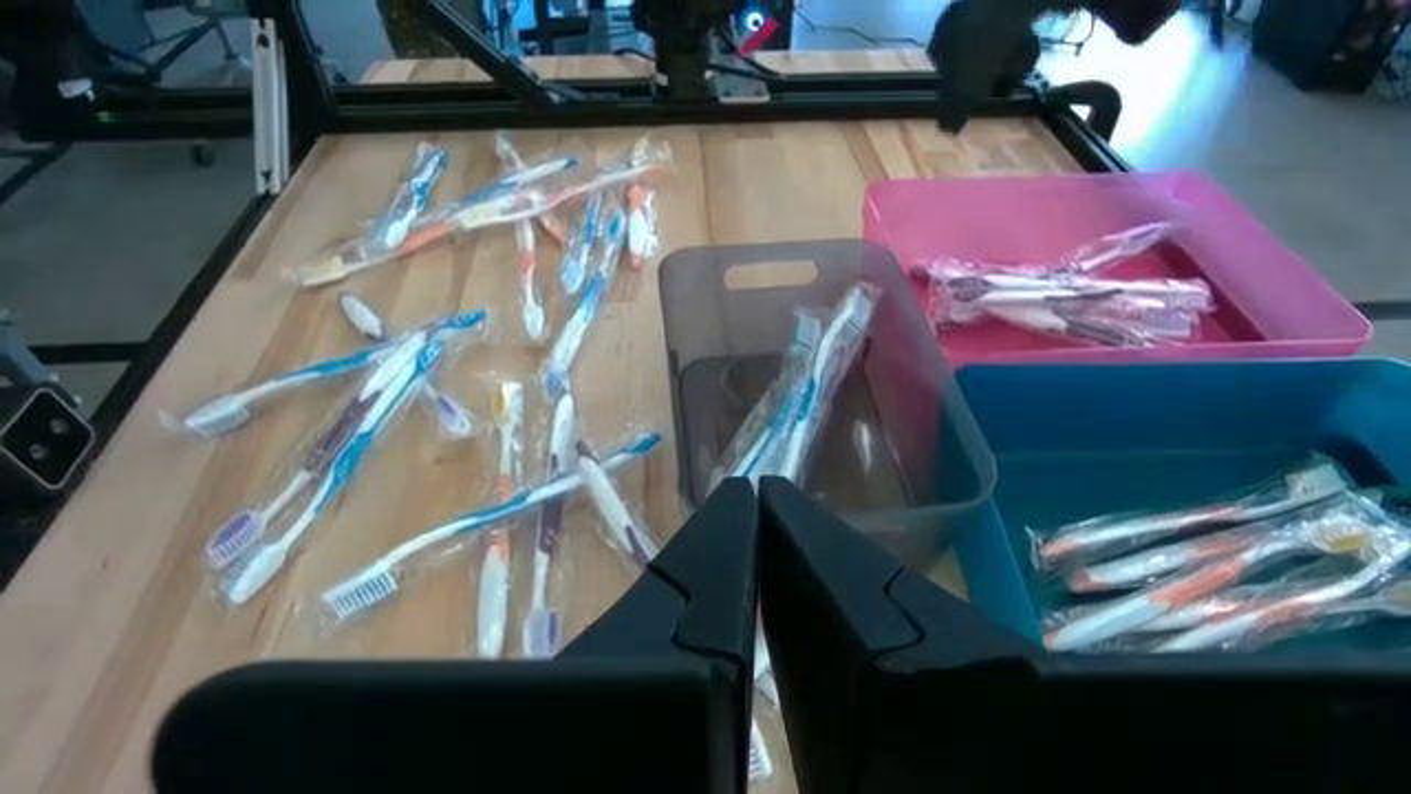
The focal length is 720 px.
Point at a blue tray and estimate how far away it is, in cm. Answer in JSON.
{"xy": [1143, 437], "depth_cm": 40.5}
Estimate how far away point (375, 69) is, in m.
0.80
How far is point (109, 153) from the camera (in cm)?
250.2
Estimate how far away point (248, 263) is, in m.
0.55
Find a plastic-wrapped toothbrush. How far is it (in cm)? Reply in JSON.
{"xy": [393, 382], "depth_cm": 42.9}
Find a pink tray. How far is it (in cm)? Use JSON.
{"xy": [1010, 219], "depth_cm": 52.0}
